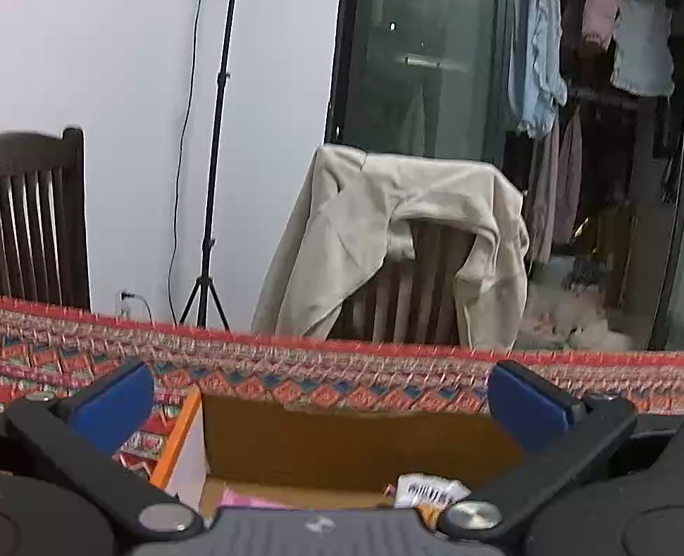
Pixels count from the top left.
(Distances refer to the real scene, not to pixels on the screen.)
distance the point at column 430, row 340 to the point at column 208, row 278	0.89m
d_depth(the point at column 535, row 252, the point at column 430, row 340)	1.93m
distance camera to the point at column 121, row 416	0.11m
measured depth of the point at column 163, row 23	1.41m
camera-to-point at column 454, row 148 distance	2.03m
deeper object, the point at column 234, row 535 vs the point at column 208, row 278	The point at column 208, row 278
